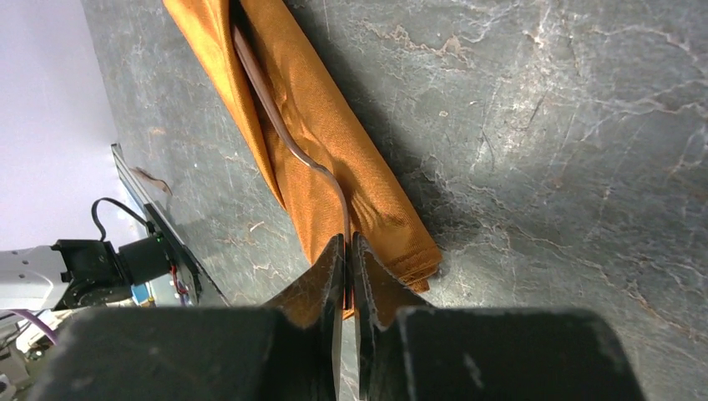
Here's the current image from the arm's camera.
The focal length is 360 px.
**Question:** the depth at the point at (376,251)? Tell me briefly.
**Answer:** The depth is 0.150m.

**Question:** Estimate how far from the lens the point at (529,101) is. Tell me briefly.
**Answer:** Looks like 0.107m.

**Question:** Camera-to-point at (393,190) range? Tell me briefly.
**Answer:** Somewhere near 0.145m.

**Question:** Verify: the point at (23,258) has smaller depth from the camera than the point at (168,19). (Y/N)
**Answer:** N

**Question:** Estimate the camera's range to the point at (642,53). Tell me briefly.
**Answer:** 0.085m or so.

